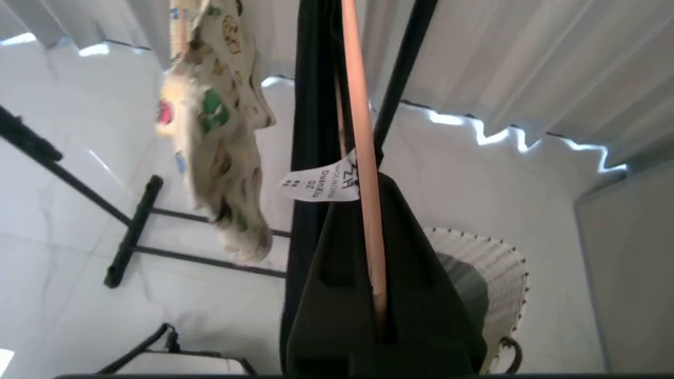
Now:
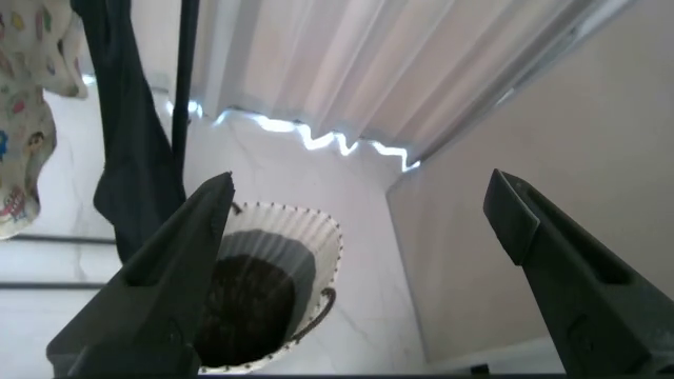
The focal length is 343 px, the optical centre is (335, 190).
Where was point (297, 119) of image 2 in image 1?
[469, 113]
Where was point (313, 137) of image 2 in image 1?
[486, 134]
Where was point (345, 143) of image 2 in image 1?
[525, 141]
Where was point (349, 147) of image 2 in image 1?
[529, 145]
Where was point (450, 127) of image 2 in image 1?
out of view
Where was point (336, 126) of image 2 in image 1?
[516, 122]
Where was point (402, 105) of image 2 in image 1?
[614, 95]
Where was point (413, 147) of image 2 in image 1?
[618, 146]
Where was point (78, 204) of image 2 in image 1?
[265, 198]
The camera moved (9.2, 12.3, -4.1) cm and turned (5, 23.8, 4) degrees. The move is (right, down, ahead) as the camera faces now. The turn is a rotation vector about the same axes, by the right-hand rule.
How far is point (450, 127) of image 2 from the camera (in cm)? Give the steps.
In image 1: out of view, so can't triangulate
Depth by eye ≈ 163.7 cm
